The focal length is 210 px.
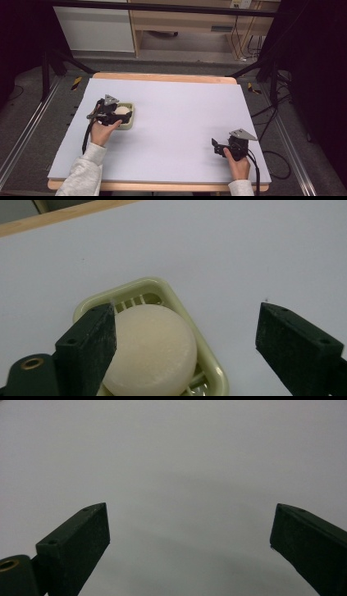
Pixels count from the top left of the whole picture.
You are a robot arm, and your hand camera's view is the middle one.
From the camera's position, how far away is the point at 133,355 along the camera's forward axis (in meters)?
0.128

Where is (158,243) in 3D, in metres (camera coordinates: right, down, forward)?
(-0.020, -0.067, 0.263)

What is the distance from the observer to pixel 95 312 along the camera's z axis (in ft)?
0.287

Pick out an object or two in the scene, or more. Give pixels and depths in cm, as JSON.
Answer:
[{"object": "round cream soap bar", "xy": [153, 356], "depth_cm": 12.8}, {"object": "pale green slotted soap dish", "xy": [216, 382], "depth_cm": 13.9}]

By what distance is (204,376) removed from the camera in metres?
0.150

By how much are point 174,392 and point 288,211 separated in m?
0.299

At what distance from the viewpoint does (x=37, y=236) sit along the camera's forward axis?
0.270m

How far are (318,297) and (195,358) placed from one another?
159mm

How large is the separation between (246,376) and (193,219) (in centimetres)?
21.2

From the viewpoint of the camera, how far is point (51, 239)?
0.874 feet

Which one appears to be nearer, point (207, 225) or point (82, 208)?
point (207, 225)

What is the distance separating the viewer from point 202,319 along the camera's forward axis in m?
0.201

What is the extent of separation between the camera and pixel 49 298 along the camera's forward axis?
0.213 meters

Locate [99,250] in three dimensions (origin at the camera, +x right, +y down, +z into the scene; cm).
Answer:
(-9.2, -5.8, 25.5)

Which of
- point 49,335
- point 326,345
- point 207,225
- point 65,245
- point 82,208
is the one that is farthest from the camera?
point 82,208

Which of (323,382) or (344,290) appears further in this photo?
(344,290)

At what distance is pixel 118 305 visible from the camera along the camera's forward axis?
186 mm

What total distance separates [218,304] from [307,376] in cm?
14.2
